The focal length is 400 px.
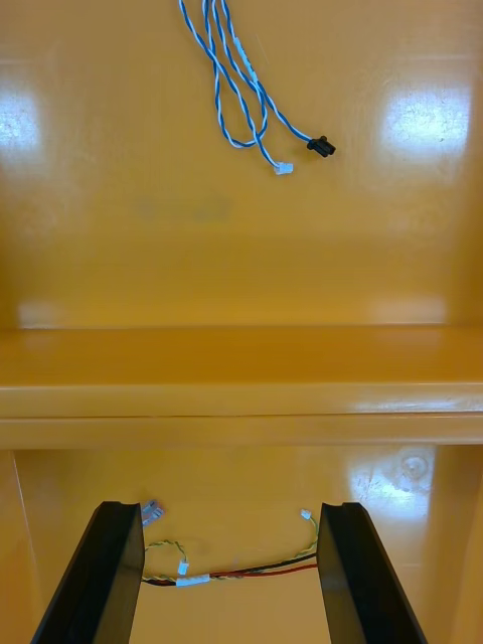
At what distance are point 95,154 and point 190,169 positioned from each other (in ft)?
0.160

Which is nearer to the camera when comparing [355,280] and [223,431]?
[223,431]

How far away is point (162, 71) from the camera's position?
189mm

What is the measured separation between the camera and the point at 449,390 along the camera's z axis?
16.6 centimetres

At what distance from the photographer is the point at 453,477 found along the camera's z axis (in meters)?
0.259

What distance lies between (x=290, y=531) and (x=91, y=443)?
16.6 cm

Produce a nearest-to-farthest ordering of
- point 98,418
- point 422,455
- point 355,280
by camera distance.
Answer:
point 98,418, point 355,280, point 422,455

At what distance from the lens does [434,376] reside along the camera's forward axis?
0.170 m

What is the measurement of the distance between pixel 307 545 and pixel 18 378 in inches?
8.65

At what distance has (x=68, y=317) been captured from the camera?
225 millimetres

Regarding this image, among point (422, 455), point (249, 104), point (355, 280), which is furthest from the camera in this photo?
point (422, 455)

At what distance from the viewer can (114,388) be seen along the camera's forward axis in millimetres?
167

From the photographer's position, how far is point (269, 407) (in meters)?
0.169

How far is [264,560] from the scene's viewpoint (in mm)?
276

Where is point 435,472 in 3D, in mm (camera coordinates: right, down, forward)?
(132, 99, 257)

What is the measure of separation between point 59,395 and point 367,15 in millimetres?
222

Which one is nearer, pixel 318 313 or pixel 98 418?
pixel 98 418

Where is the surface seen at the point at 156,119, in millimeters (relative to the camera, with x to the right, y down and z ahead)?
(-38, -100, 195)

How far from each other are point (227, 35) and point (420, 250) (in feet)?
0.474

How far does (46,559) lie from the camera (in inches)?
10.88

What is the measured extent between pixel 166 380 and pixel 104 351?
1.84 inches

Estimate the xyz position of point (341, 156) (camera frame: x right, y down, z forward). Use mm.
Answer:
(55, -84, 201)
